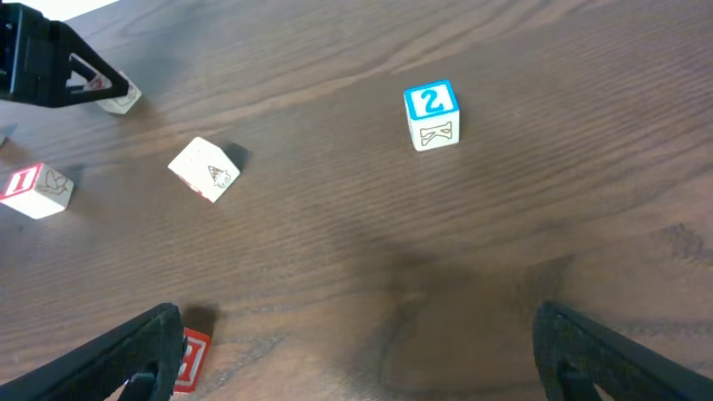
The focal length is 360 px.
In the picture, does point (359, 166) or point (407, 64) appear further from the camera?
point (407, 64)

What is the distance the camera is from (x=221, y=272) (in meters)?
0.229

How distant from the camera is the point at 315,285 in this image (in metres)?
0.209

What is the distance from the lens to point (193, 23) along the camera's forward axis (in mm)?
413

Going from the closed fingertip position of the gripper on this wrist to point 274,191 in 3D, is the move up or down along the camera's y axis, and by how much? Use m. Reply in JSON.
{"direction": "up", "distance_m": 0.040}

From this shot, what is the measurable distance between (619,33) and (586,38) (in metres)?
0.021

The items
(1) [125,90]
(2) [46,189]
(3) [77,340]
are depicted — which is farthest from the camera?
(1) [125,90]

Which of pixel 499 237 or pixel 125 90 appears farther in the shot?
pixel 125 90

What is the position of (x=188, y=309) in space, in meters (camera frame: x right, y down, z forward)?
(-0.101, 0.067, 0.220)

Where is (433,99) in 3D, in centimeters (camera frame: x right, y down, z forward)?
(5.0, -6.1, 22.3)

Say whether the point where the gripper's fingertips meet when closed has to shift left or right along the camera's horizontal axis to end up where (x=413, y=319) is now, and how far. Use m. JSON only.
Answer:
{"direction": "right", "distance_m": 0.031}

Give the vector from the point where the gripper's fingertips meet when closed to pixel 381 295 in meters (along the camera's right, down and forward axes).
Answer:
(0.016, 0.018, 0.102)

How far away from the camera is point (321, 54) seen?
1.070 ft

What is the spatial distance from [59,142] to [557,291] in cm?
43.6

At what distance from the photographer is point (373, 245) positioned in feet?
0.702

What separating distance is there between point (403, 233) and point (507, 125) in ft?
0.335

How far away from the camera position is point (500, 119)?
0.241 metres

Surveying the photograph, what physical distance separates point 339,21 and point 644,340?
332mm

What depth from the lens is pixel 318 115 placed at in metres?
0.284

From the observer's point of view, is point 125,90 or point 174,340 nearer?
point 174,340

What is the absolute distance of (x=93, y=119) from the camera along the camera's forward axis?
0.356 m

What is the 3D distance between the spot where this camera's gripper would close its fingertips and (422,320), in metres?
0.101

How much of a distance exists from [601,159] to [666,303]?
3.29 inches

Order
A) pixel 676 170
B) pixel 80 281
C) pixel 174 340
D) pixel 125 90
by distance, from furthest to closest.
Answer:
1. pixel 125 90
2. pixel 80 281
3. pixel 676 170
4. pixel 174 340

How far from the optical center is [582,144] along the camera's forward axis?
217mm

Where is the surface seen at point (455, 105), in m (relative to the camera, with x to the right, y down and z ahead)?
(0.061, -0.056, 0.216)

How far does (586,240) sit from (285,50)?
0.292 meters
